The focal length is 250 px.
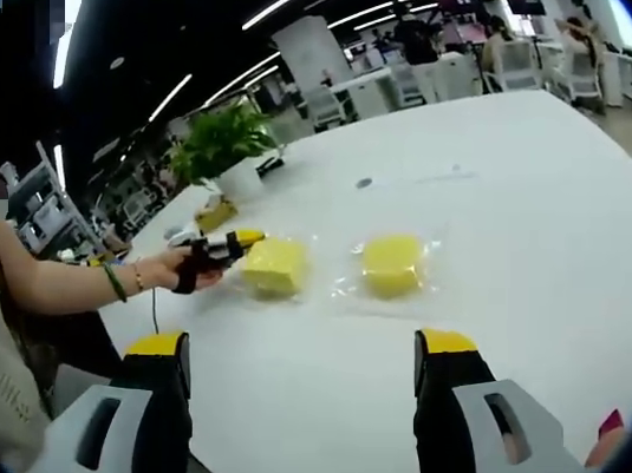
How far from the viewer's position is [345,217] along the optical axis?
0.49 meters

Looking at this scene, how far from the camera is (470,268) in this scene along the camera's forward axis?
0.887ft

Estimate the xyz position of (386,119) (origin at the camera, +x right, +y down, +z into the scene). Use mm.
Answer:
(288, -461, 890)

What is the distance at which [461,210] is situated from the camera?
1.157 feet

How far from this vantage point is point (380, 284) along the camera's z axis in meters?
0.30

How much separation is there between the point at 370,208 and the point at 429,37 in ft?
8.53

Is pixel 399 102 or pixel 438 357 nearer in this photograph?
pixel 438 357

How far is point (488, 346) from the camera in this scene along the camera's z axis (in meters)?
0.19

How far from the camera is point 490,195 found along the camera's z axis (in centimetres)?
34.1

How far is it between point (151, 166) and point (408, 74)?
5414 millimetres

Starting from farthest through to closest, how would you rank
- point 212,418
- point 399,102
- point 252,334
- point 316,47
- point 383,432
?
1. point 316,47
2. point 399,102
3. point 252,334
4. point 212,418
5. point 383,432

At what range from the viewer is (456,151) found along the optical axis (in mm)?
488

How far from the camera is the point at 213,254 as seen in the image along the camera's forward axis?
390 mm

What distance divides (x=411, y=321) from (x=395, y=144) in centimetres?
55.7

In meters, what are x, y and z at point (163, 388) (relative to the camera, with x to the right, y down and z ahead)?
(-0.046, 0.049, 0.057)

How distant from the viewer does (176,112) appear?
179.07 inches

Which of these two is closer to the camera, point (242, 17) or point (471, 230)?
point (471, 230)

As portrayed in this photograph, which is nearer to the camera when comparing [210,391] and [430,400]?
[430,400]

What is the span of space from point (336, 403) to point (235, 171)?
0.71m

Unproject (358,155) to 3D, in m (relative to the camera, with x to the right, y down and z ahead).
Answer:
(0.130, -0.244, 0.717)

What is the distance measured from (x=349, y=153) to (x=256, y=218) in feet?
1.15

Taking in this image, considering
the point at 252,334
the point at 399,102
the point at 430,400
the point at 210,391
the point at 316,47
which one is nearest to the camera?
the point at 430,400

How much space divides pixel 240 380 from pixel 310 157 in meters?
0.80
